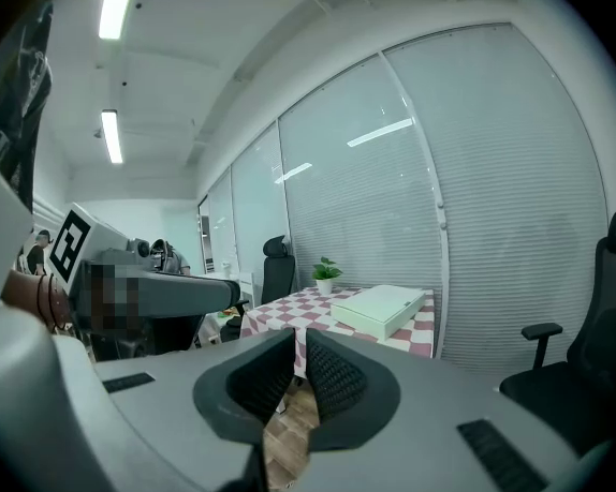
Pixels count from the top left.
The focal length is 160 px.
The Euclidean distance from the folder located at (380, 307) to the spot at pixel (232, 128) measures 110 inches.
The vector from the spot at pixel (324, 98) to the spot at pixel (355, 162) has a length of 26 inches.
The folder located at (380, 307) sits 21 inches from the camera.
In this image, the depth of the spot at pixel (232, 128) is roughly 77 inches.
